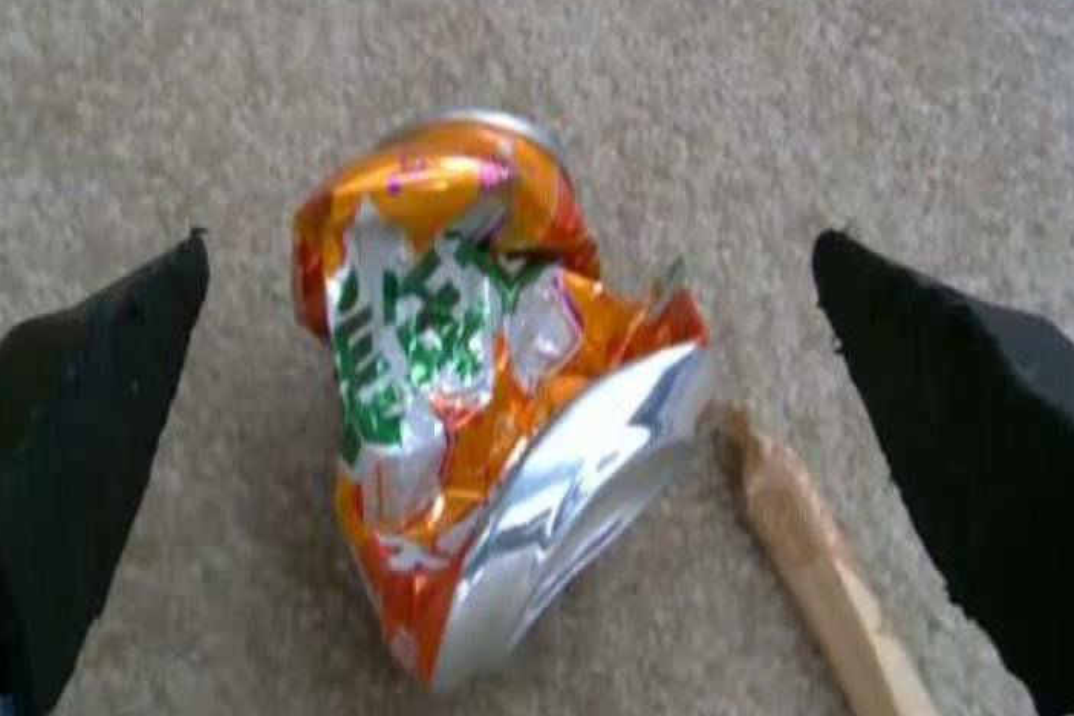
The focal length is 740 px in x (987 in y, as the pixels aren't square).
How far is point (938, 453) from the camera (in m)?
0.09
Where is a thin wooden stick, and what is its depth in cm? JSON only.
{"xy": [829, 586], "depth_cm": 16.2}
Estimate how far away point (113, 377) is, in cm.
9.1
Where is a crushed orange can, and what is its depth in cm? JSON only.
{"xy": [482, 389], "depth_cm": 13.5}
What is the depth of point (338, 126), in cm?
20.7
